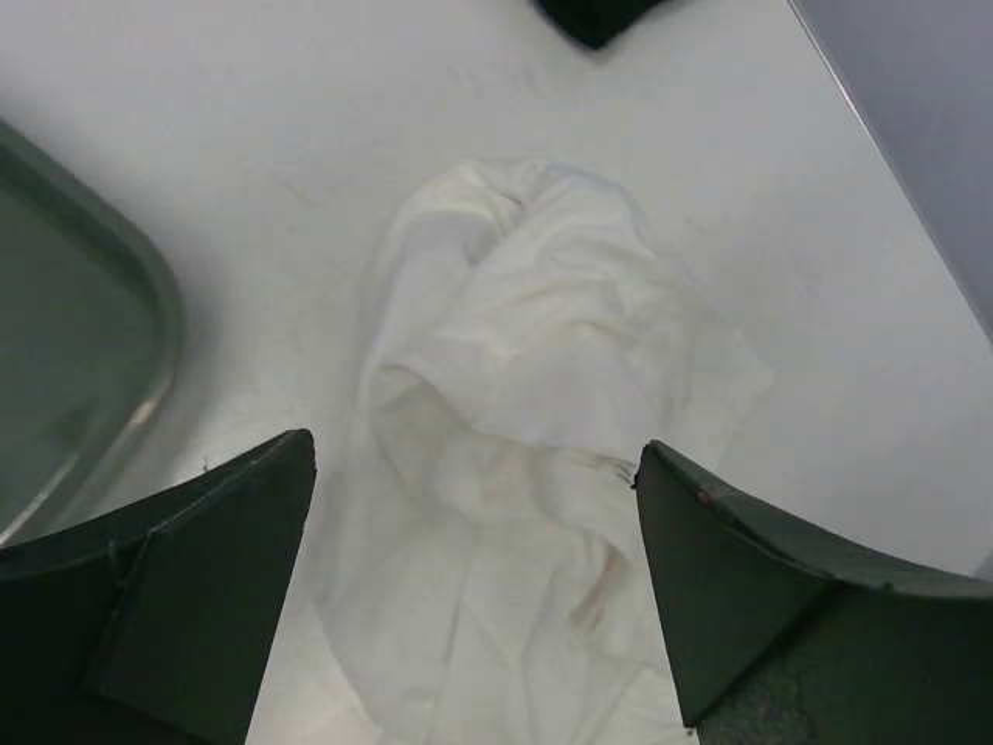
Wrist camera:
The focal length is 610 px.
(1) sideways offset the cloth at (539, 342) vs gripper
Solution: Right: 2.9 centimetres
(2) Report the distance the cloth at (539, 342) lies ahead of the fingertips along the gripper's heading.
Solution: 16.2 centimetres
